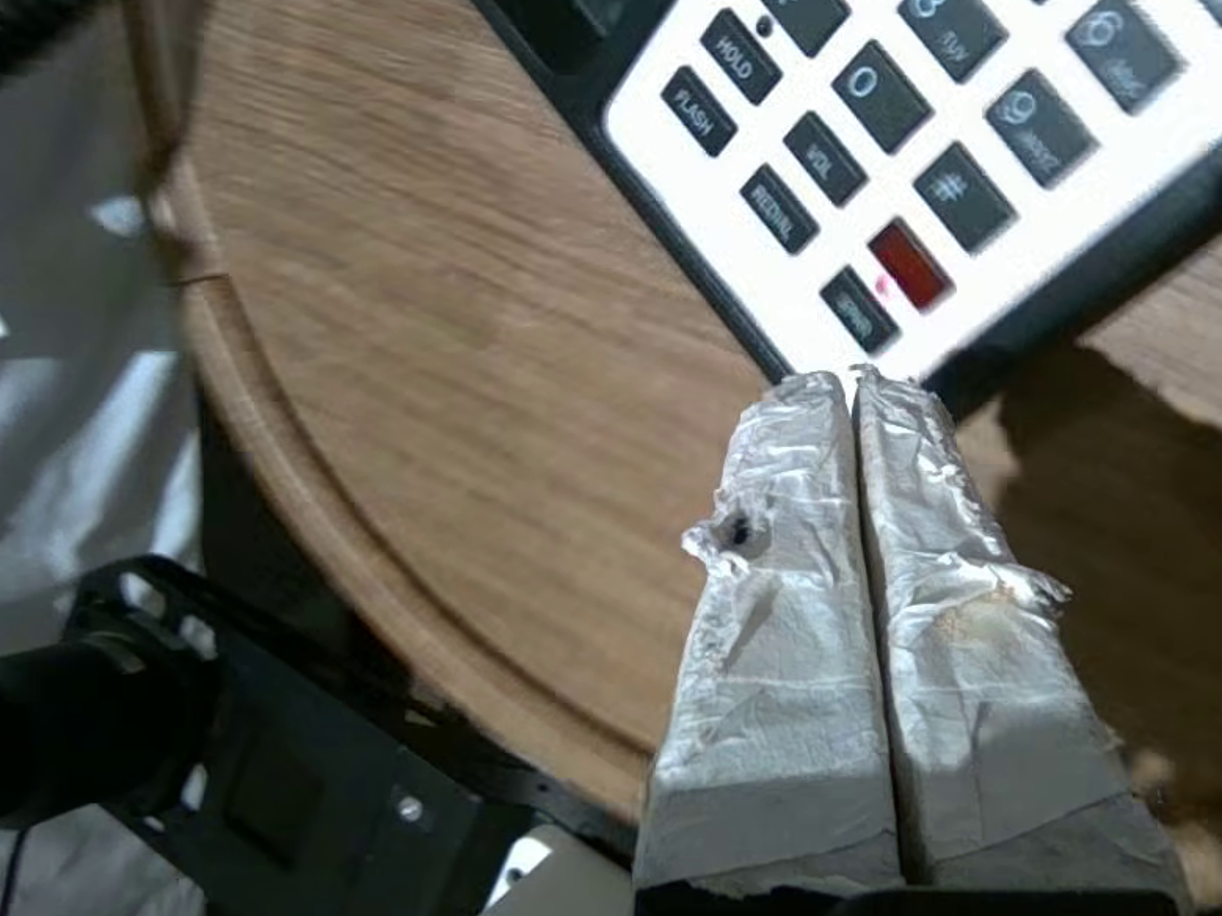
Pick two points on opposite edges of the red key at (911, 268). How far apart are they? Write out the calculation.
Physical span ≈ 1.3 cm
Endpoints: (881, 230), (937, 301)
Span in the image = sqrt((937 - 881)^2 + (301 - 230)^2) = 90 px
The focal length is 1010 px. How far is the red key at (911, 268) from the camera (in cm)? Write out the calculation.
Distance from the camera = focal length * physical span / span in the image = 1010 * 1.3 / 90 = 14.6 cm
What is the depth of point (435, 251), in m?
0.241
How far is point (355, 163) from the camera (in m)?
0.245
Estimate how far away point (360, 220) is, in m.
0.250
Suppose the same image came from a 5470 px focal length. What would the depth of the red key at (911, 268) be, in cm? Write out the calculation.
Distance from the camera = focal length * physical span / span in the image = 5470 * 1.3 / 90 = 79.0 cm
